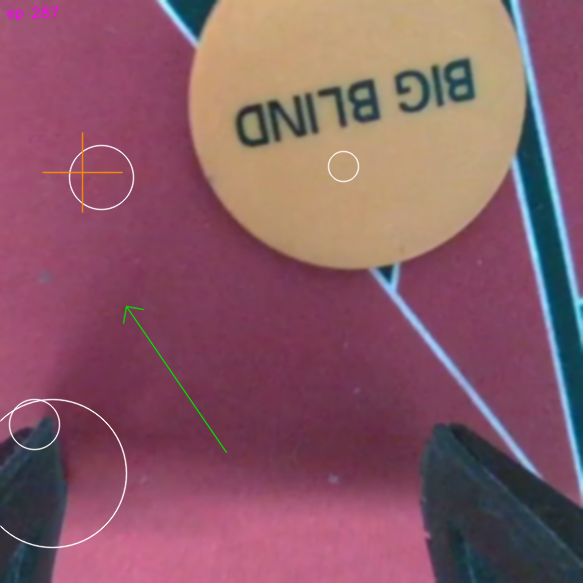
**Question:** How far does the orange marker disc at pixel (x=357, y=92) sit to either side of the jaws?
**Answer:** 0.016 metres to the right

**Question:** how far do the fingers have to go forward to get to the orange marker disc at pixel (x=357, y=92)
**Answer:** 0.018 metres

